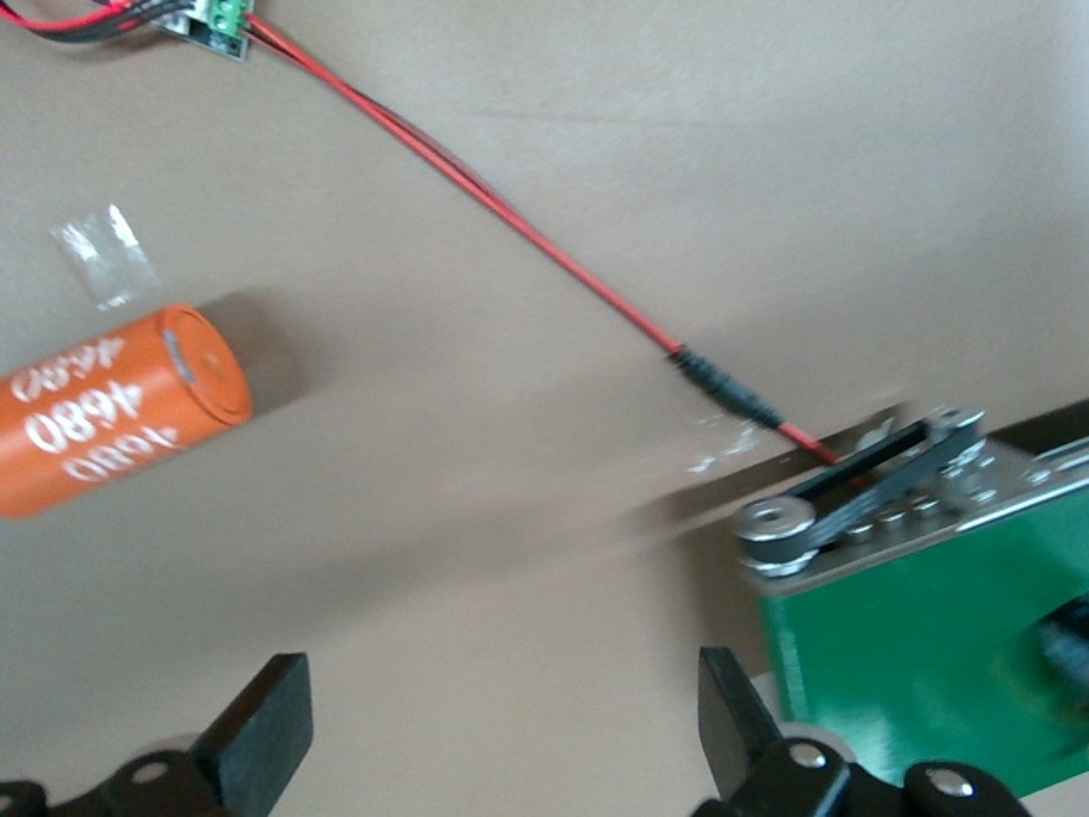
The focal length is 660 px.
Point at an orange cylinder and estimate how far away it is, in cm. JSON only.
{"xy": [142, 392], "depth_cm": 20.5}
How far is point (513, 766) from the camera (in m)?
0.325
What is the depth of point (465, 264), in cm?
25.3
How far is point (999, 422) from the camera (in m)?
0.323
